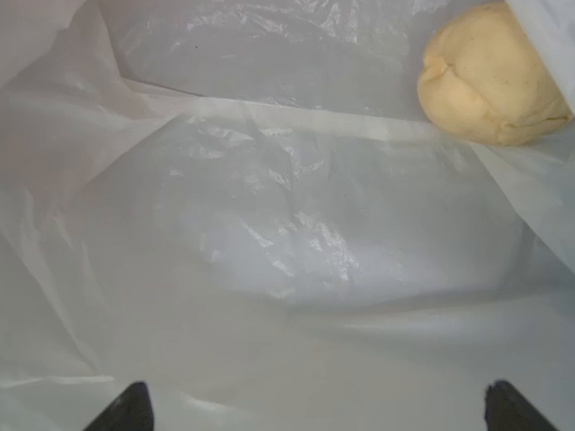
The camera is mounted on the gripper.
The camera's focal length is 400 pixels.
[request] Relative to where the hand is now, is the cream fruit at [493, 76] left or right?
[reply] Pretty sure it's right.
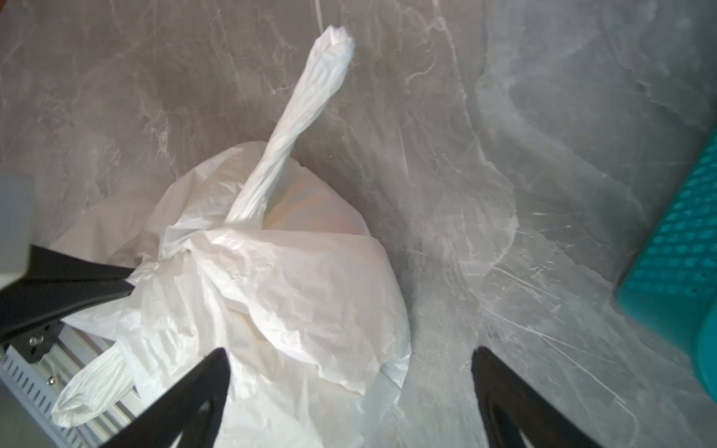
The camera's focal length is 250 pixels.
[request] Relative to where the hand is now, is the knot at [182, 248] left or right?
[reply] Pretty sure it's left.
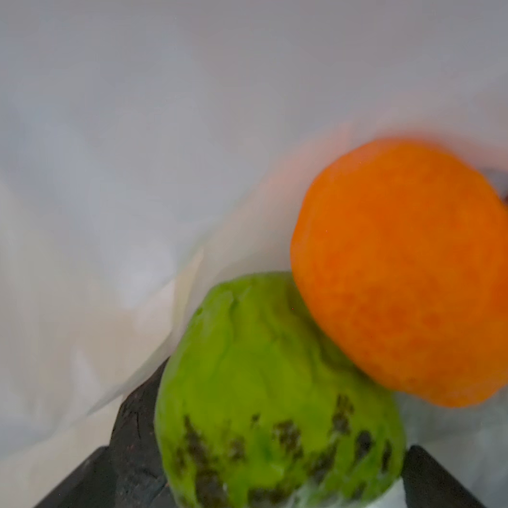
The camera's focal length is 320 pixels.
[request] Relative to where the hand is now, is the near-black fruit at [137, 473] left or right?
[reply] Pretty sure it's left.
